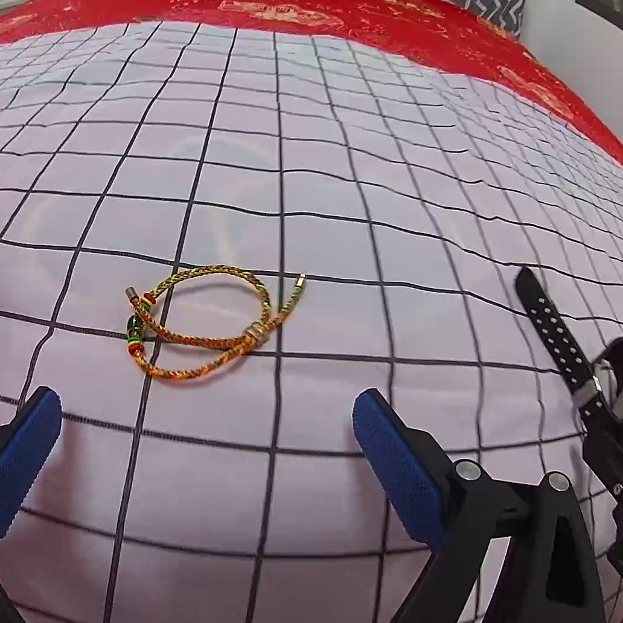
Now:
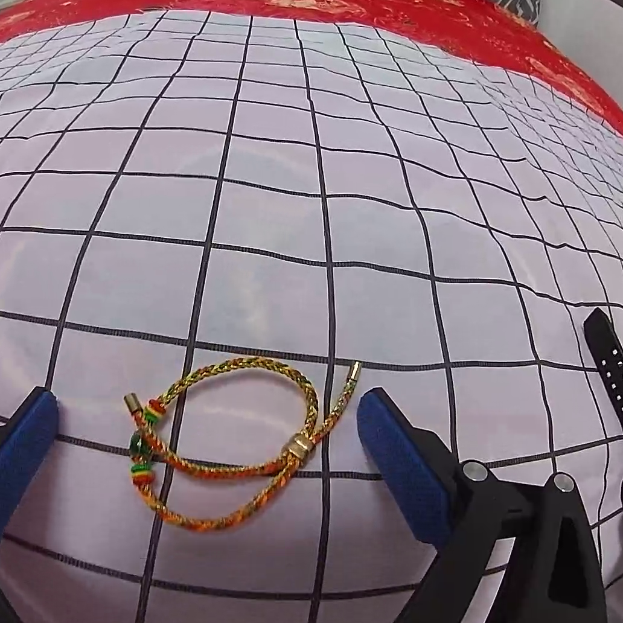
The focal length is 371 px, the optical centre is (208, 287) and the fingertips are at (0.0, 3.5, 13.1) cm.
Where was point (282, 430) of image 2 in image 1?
[243, 319]
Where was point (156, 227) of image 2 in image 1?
[152, 191]
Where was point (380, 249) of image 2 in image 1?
[324, 205]
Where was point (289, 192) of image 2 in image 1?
[255, 169]
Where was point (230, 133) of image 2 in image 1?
[210, 127]
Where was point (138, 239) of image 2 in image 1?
[138, 198]
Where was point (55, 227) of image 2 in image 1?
[74, 191]
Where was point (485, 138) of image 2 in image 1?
[431, 134]
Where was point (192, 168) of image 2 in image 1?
[180, 153]
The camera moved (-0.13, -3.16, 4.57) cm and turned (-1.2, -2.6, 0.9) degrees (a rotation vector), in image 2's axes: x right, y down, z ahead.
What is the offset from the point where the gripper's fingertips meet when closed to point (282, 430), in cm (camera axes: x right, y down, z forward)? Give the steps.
Match in image 1: (243, 319)
Lens distortion: small
Without the rotation = (243, 319) rotated by (1.2, 2.6, -0.9) degrees = (260, 311)
Shift in y = 311 - 430 = -119 px
Pixels from centre = 311 - 287 = 24 px
Depth = (focal length * move down - pixels from centre * move ahead) / shift = (371 * (-3.16) - 24 * 4.57) / (-119) = (-1172.36 - 109.68) / (-119) = -1282.04 / (-119) = 10.8 cm
Right of the camera ≈ 2.3 cm
Down from the camera ≈ 4.5 cm
Offset = (right, down, depth) - fingertips = (2.3, 4.5, 10.8) - (0.0, 3.5, 13.1) = (2.3, 1.0, -2.3) cm
Is that point where the fingertips would close? maybe
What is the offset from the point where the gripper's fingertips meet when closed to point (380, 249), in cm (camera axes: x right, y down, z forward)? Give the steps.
Match in image 1: (324, 205)
Lens distortion: large, but it has little effect on this depth
Without the rotation = (324, 205) rotated by (1.2, 2.6, -0.9) degrees = (342, 193)
Shift in y = 193 - 249 = -56 px
Pixels from centre = 193 - 287 = -94 px
Depth = (focal length * move down - pixels from centre * move ahead) / shift = (371 * (-3.16) - (-94) * 4.57) / (-56) = (-1172.36 - (-429.58)) / (-56) = -742.78 / (-56) = 13.3 cm
Right of the camera ≈ 6.8 cm
Down from the camera ≈ -1.5 cm
Offset = (right, down, depth) - fingertips = (6.8, -1.5, 13.3) - (0.0, 3.5, 13.1) = (6.8, -5.0, 0.2) cm
Is that point where the fingertips would close? no
